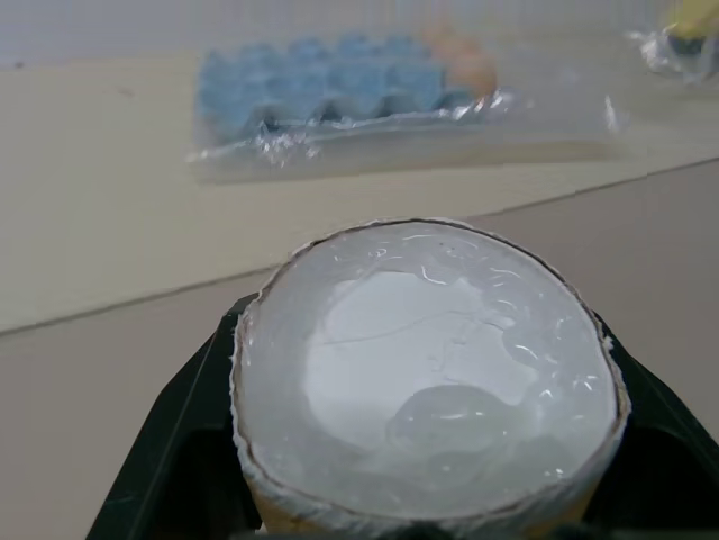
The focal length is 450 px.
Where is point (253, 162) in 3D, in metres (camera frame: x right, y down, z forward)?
(-0.064, -0.065, 0.266)

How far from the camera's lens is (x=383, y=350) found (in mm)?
67

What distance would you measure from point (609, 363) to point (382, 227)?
0.042 meters

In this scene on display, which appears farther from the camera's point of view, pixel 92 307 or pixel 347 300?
pixel 92 307

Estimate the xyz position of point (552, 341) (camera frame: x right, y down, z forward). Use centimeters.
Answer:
(2.9, 1.1, 6.6)

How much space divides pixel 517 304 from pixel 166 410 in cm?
5.5

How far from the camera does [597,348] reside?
0.212 ft

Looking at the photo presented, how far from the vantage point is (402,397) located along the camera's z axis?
0.063 m

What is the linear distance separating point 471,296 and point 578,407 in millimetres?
22

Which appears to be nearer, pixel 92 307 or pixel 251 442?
pixel 251 442

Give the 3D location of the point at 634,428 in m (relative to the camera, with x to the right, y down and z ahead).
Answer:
(0.038, 0.022, 0.061)

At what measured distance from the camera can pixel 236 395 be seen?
0.203 ft

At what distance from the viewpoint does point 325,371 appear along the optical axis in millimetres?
65

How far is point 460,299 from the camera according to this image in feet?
0.237

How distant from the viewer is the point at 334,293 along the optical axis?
0.073 meters

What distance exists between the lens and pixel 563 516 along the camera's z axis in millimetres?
57

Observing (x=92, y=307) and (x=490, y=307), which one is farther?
(x=92, y=307)

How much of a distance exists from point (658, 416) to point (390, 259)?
4.6 cm

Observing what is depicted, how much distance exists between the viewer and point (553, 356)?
0.065 m

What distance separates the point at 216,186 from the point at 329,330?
20.7 cm

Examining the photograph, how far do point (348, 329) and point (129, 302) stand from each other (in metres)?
0.154
